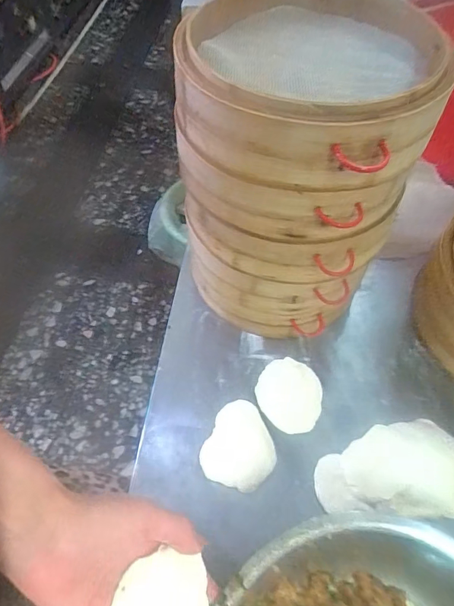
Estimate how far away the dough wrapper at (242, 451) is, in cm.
44.4
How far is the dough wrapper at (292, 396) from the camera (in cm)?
47.6
